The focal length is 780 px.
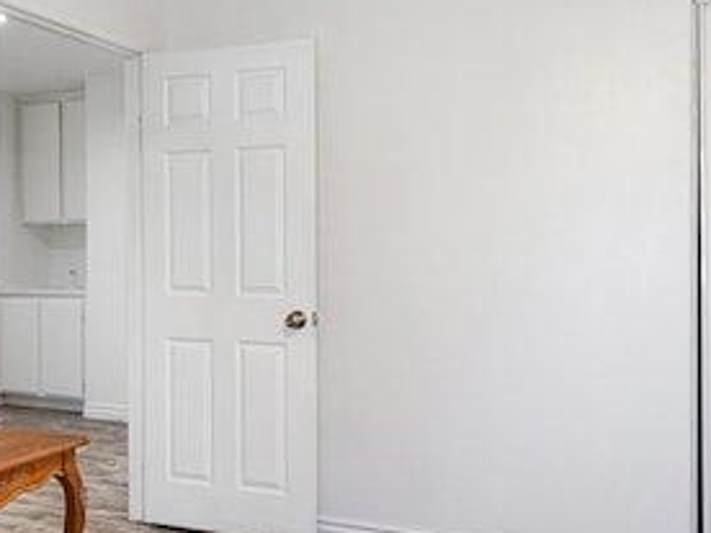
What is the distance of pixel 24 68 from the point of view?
5.61m

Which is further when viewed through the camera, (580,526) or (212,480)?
(212,480)

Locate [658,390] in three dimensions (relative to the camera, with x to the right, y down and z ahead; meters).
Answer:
(1.10, 0.45, 2.78)

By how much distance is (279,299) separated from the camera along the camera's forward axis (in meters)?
3.31

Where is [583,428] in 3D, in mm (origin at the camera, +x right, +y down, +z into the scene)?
(864, 613, 2901)

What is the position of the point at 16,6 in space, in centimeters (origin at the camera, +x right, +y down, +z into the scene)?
(-123, -95, 287)

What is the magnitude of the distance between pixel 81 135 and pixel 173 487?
12.3 feet

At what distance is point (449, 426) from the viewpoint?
3.13m

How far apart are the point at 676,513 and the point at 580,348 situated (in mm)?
673

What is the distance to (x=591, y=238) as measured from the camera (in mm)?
2874

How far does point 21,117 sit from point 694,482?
19.4ft

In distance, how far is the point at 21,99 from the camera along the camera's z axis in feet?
21.5

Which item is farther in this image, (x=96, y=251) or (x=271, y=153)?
(x=96, y=251)

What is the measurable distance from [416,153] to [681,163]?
1.02 meters

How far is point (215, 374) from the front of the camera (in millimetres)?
3420

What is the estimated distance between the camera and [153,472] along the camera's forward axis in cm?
355

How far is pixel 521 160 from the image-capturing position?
2978 mm

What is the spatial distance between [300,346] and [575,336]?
1.13 meters

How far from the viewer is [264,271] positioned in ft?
10.9

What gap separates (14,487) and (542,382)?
1850 mm

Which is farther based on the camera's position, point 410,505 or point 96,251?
point 96,251

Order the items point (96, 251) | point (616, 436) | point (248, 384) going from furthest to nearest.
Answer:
point (96, 251) → point (248, 384) → point (616, 436)

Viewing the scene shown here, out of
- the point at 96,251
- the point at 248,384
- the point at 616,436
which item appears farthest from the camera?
the point at 96,251
